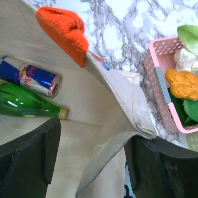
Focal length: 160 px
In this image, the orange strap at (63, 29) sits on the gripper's left.
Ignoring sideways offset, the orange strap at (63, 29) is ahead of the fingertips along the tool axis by 1cm.
